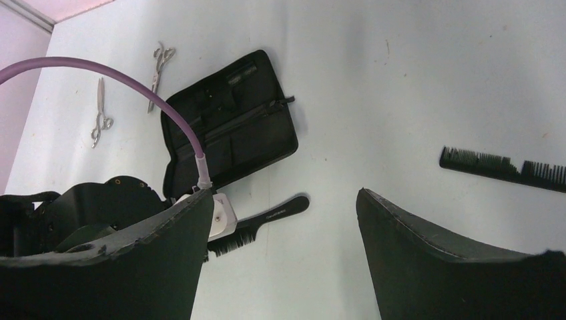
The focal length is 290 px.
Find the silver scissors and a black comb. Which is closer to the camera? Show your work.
Silver scissors: at (101, 117), depth ≈ 60.2 cm
Black comb: at (543, 176), depth ≈ 30.4 cm
Comparison: 30.4 < 60.2
Closer to the camera: black comb
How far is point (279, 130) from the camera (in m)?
0.410
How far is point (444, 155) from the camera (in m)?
0.345
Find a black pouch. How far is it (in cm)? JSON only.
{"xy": [232, 108], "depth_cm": 46.6}
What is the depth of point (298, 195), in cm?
39.8
